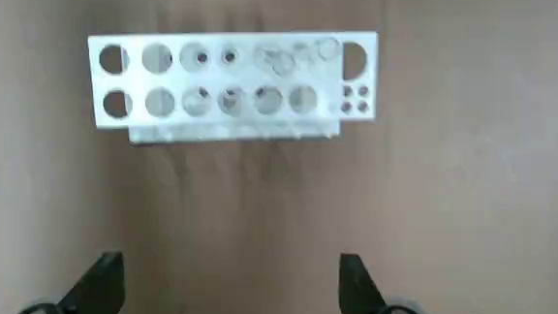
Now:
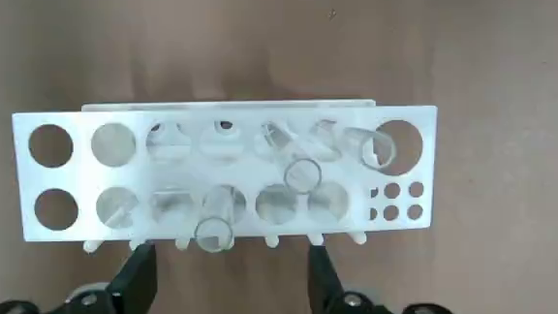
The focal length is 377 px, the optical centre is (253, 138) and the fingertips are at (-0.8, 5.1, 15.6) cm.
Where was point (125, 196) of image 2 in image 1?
[164, 96]
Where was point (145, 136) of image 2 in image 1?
[179, 53]
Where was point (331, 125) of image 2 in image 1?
[304, 48]
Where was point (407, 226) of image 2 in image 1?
[358, 117]
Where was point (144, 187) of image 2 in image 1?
[178, 87]
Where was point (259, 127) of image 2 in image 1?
[256, 48]
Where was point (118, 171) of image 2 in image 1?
[160, 76]
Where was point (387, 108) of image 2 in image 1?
[342, 33]
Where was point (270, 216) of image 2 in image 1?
[263, 110]
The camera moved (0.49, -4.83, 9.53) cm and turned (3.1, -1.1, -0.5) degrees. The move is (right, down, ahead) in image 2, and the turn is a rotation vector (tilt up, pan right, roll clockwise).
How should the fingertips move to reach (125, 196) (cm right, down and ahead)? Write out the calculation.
In image 1: (164, 96)
Lens distortion: small
Without the rotation = (164, 96) rotated by (-3.1, 1.1, 0.5) degrees = (172, 116)
Parallax in y = 116 - 196 = -80 px
Pixels from centre = 116 - 138 = -22 px
Depth = (focal length * move down - pixels from centre * move ahead) / parallax = (377 * (-4.83) - (-22) * 9.53) / (-80) = (-1820.91 - (-209.66)) / (-80) = -1611.25 / (-80) = 20.1 cm
Right of the camera = (x - centre x) * depth / focal length = (125 - 253) * 20.1 / 377 = -6.8 cm
Down from the camera = (y - centre y) * depth / focal length = (196 - 138) * 20.1 / 377 = 3.1 cm
Offset = (right, down, depth) - fingertips = (-6.8, 3.1, 20.1) - (-0.8, 5.1, 15.6) = (-6.0, -2.0, 4.5) cm
If I closed now, would that point be between the fingertips? no
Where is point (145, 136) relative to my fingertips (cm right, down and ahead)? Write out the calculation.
In image 1: (179, 53)
Lens distortion: small
Without the rotation = (179, 53) rotated by (-3.1, 1.1, 0.5) degrees = (188, 74)
Parallax in y = 74 - 136 = -62 px
Pixels from centre = 74 - 138 = -64 px
Depth = (focal length * move down - pixels from centre * move ahead) / parallax = (377 * (-4.83) - (-64) * 9.53) / (-62) = (-1820.91 - (-609.92)) / (-62) = -1210.99 / (-62) = 19.5 cm
Right of the camera = (x - centre x) * depth / focal length = (145 - 253) * 19.5 / 377 = -5.6 cm
Down from the camera = (y - centre y) * depth / focal length = (136 - 138) * 19.5 / 377 = -0.1 cm
Offset = (right, down, depth) - fingertips = (-5.6, -0.1, 19.5) - (-0.8, 5.1, 15.6) = (-4.8, -5.2, 3.9) cm
If I closed now, would that point be between the fingertips? no
